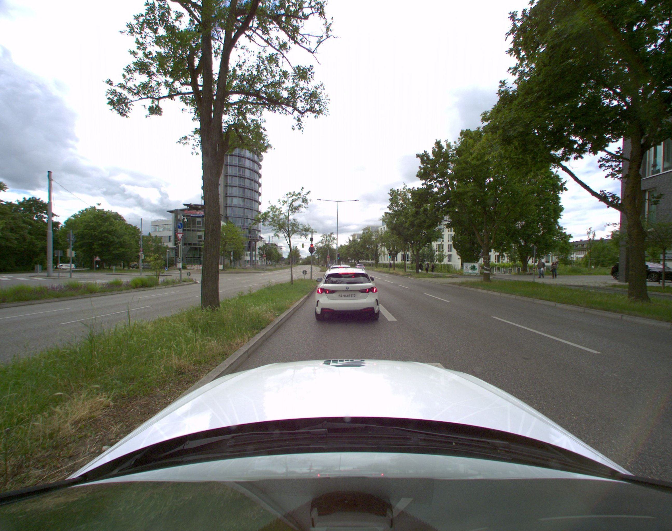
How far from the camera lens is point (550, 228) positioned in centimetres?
2925

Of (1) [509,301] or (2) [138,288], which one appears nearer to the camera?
(1) [509,301]

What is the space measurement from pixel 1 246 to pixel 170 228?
26.8 m

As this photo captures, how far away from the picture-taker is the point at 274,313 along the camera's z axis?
723 cm

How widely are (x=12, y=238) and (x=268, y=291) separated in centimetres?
5837

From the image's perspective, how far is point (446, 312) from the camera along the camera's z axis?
7.95 meters

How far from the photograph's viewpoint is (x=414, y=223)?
63.9ft

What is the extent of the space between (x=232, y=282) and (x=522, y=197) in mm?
23886

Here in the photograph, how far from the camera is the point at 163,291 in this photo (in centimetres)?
1640

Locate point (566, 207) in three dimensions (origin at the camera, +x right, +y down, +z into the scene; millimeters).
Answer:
(26337, -6535, 29354)

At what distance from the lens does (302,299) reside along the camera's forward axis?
1045cm

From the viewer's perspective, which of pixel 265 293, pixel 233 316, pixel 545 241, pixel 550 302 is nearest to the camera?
pixel 233 316

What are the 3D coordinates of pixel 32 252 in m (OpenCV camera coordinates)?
(-73.62, -2.81, 59.98)

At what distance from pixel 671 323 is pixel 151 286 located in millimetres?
24720

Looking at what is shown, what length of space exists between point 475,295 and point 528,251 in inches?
939

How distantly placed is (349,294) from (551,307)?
289 inches

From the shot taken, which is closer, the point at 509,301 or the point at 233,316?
the point at 233,316

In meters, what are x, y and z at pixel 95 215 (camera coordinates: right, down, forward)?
(-46.45, -9.05, 47.57)

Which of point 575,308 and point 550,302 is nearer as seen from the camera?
point 575,308

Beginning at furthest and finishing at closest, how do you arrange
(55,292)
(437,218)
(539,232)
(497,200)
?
1. (539,232)
2. (437,218)
3. (497,200)
4. (55,292)

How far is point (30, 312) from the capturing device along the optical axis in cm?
910

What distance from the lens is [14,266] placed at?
50099 millimetres

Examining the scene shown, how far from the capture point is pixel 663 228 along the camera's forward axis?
13016 millimetres
